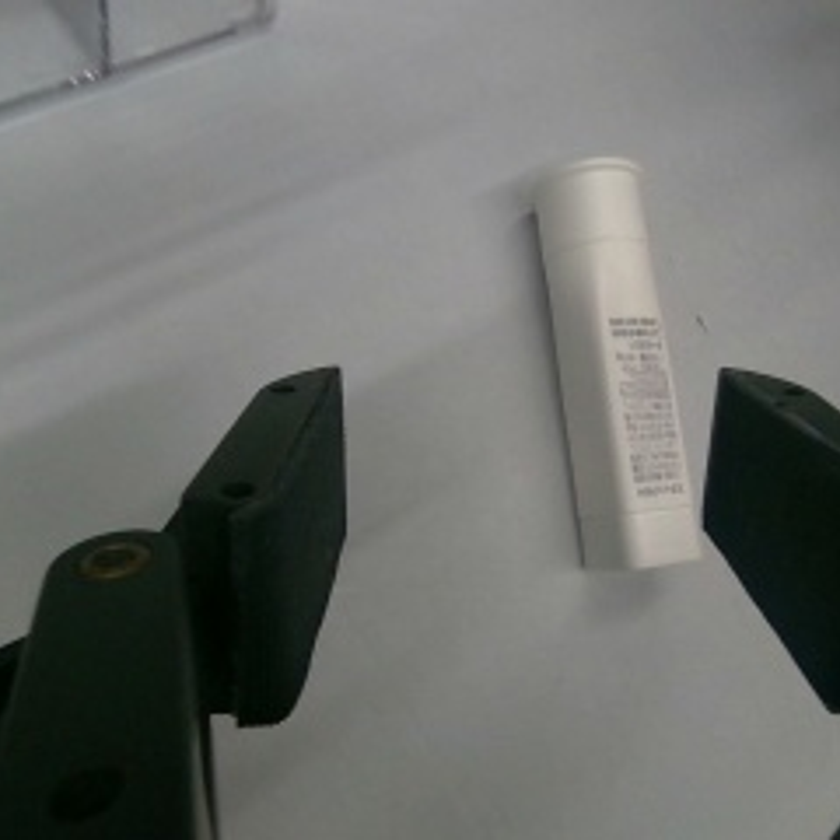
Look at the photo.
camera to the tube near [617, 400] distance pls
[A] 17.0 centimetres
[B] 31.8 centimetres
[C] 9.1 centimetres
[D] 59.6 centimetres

[A] 17.0 centimetres

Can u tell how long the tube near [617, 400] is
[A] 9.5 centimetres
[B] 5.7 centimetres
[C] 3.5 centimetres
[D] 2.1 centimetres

[A] 9.5 centimetres

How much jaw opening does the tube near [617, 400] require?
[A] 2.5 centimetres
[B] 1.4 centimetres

[A] 2.5 centimetres

